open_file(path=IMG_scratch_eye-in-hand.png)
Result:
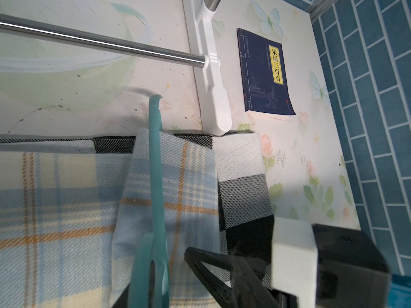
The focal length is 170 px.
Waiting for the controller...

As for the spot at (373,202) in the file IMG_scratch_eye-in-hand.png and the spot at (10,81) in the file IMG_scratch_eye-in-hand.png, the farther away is the spot at (373,202) in the file IMG_scratch_eye-in-hand.png.
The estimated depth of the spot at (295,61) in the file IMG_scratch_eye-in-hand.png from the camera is 0.514 m.
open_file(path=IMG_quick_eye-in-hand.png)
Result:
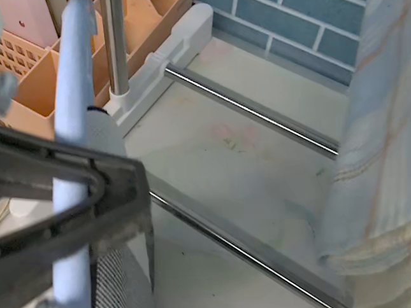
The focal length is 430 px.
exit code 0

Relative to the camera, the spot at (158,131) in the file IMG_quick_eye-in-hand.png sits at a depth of 0.578 m.
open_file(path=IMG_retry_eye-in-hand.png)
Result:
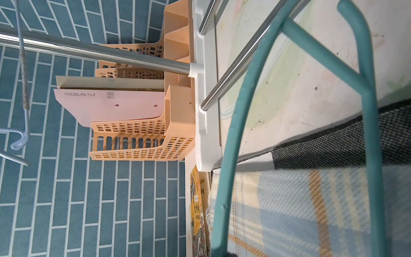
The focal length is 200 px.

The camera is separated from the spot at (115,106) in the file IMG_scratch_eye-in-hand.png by 0.242 m.
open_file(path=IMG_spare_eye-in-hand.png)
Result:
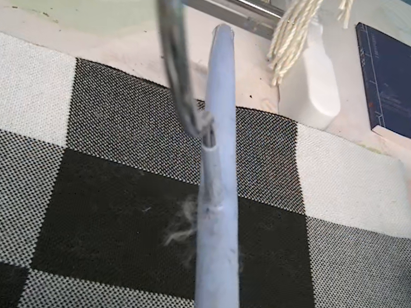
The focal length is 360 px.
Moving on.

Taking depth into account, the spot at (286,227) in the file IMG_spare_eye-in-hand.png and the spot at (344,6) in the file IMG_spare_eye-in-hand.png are 0.168 m apart.
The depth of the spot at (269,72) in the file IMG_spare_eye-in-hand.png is 0.351 m.
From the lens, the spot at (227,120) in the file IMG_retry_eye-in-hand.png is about 0.370 m away.
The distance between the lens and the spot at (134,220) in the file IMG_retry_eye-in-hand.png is 0.639 m.
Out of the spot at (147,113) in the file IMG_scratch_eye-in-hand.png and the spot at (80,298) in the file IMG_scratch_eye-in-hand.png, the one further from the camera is the spot at (147,113) in the file IMG_scratch_eye-in-hand.png.
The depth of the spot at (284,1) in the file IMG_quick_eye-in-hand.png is 0.644 m.
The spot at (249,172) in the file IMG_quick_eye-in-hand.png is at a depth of 0.555 m.
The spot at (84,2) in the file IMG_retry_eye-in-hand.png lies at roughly 0.561 m from the camera.
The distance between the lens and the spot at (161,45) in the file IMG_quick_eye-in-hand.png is 0.602 m.
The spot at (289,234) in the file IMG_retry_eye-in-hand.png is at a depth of 0.161 m.
